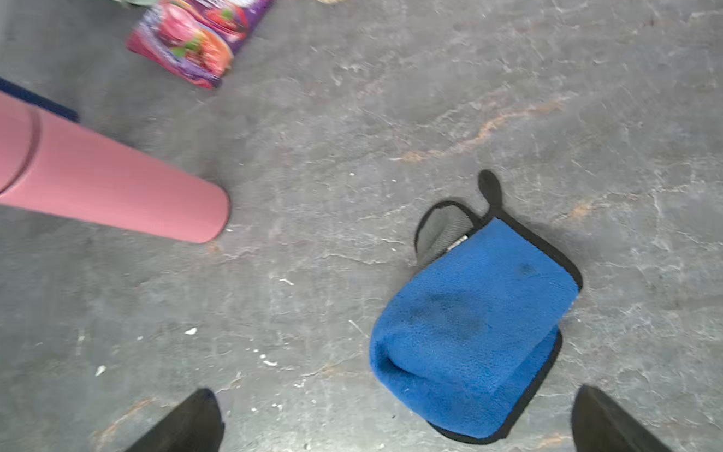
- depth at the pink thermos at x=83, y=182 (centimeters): 28.8
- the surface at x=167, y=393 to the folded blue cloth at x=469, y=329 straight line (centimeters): 32.1
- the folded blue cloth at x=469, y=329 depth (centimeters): 29.2
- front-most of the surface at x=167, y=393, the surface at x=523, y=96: surface at x=523, y=96
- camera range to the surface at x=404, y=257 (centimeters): 35.8
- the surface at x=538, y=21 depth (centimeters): 35.2
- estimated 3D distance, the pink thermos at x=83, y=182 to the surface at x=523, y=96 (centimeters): 38.0
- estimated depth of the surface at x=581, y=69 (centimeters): 33.1
